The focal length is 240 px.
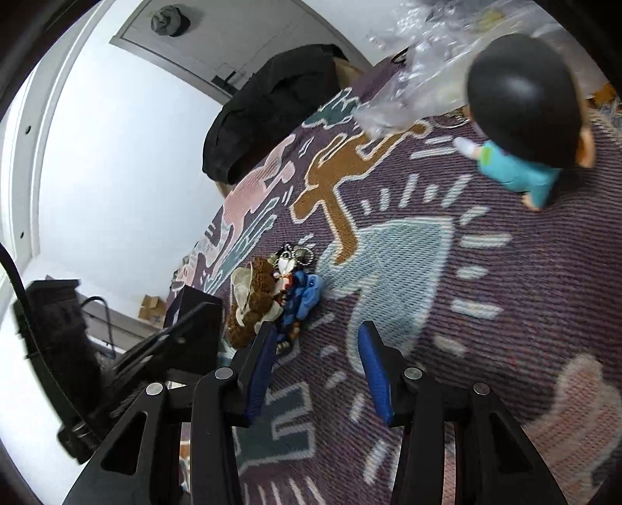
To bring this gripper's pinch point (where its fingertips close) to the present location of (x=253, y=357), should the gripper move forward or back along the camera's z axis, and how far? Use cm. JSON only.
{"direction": "back", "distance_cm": 4.2}

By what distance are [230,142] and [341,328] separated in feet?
1.909

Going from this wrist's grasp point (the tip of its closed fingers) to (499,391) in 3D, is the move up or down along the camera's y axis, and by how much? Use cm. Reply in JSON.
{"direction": "down", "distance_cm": 1.9}

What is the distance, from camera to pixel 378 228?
0.171 meters

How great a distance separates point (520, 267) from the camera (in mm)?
87

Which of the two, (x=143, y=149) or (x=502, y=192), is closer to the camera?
(x=502, y=192)

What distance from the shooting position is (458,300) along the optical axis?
0.108 meters

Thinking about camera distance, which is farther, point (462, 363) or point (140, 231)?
point (140, 231)

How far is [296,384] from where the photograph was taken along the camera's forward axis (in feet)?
0.539

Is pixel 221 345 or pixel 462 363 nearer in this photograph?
pixel 462 363

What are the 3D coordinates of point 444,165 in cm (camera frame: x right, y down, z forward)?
(9.6, -7.5, 14.6)

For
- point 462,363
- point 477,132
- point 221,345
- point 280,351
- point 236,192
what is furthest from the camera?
point 236,192

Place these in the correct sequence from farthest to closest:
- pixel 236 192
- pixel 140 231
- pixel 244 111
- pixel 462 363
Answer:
pixel 140 231 → pixel 244 111 → pixel 236 192 → pixel 462 363

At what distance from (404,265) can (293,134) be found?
335 mm

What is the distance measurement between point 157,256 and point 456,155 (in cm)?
236.4

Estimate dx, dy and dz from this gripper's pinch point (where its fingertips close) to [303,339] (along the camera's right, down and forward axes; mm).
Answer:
(-10, 19, 51)

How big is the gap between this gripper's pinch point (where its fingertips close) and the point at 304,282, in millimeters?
62

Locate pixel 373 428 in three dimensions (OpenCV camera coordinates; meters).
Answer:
(0.032, 0.089, 0.108)

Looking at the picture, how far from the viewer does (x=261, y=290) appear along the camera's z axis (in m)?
0.197

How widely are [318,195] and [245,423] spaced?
230 mm

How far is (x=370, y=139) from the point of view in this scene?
0.227 m

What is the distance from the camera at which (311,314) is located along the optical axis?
0.185 meters

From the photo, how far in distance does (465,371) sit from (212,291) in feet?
1.222

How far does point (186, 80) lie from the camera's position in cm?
101.3

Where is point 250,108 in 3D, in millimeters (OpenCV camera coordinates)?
(-168, -418, 515)

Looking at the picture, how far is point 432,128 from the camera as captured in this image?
0.169 m

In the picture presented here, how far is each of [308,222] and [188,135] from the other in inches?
63.44
